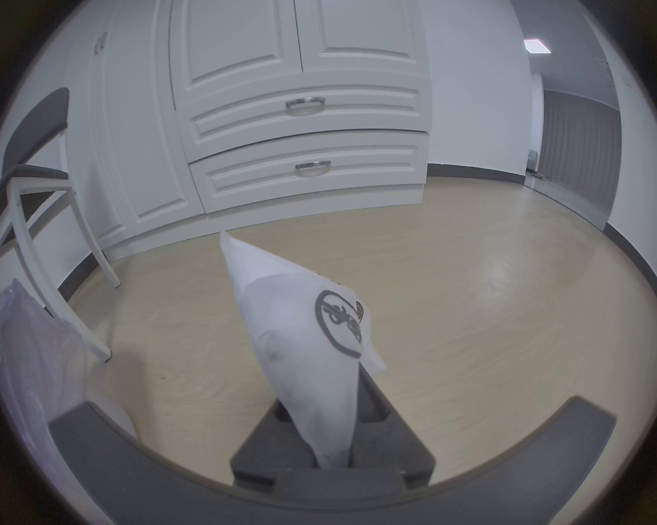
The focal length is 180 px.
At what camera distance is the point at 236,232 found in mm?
572

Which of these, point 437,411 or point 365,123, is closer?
point 437,411

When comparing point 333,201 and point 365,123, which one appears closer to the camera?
point 365,123

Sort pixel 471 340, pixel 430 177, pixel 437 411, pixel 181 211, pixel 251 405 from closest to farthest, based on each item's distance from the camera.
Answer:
pixel 437 411
pixel 251 405
pixel 471 340
pixel 181 211
pixel 430 177

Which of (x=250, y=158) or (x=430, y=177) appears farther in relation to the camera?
(x=430, y=177)

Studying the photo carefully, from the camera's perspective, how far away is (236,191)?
51.8cm

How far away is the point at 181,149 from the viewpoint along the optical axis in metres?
0.398

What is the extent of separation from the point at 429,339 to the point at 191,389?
339 millimetres

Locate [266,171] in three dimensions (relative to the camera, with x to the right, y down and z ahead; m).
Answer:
(-0.193, -0.285, 0.494)

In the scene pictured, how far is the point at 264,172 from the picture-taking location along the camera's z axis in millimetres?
495

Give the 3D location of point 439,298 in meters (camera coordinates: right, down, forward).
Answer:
(0.188, 0.060, 0.266)

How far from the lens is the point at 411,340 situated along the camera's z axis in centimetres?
21.7

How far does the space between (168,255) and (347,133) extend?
0.737 m

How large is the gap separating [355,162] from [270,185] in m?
0.279

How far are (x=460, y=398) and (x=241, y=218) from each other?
0.713 m

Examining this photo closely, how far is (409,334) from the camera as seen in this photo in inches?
8.83

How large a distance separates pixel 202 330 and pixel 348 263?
30.9cm

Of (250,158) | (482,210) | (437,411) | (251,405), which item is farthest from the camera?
(482,210)

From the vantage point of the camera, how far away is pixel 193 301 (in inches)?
12.45

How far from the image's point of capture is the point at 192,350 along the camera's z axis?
22.5cm

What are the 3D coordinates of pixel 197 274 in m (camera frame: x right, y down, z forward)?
(-0.337, 0.030, 0.393)

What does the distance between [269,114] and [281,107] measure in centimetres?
3.8

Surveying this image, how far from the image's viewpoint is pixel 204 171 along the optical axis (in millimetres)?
457
